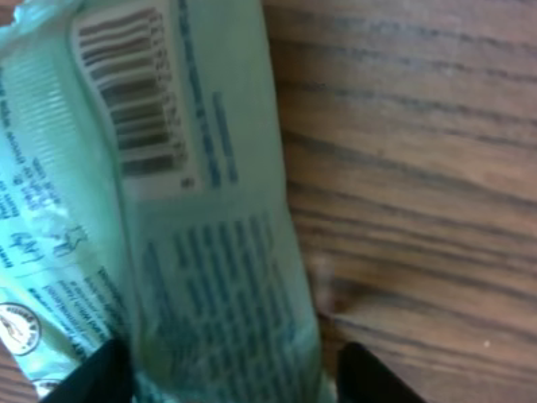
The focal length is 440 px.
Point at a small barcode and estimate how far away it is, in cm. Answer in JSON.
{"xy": [120, 37], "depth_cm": 6.8}
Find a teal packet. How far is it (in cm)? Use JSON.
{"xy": [81, 136], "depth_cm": 7.5}
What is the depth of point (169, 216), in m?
0.077
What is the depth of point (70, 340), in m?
0.094
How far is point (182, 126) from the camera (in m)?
0.071
